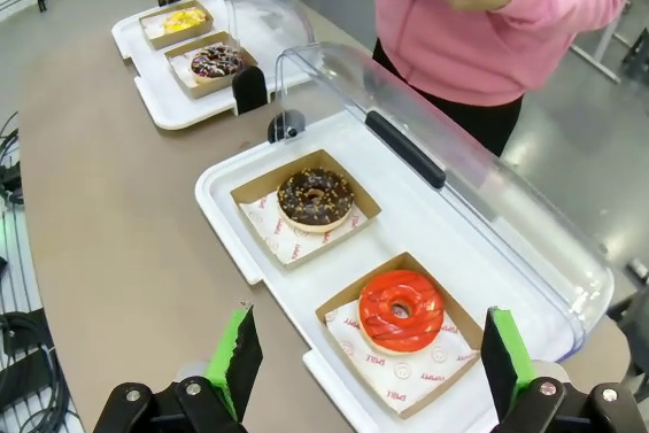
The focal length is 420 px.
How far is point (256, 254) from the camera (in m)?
0.474
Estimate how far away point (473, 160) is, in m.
0.363
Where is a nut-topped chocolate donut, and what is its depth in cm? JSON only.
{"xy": [314, 198], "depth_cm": 50.8}
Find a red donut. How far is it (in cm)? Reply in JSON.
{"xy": [399, 290], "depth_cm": 43.2}
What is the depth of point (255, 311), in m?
0.442
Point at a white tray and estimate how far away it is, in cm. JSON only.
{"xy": [465, 258], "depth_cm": 50.9}
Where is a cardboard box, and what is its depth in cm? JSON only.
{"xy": [470, 330], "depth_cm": 43.1}
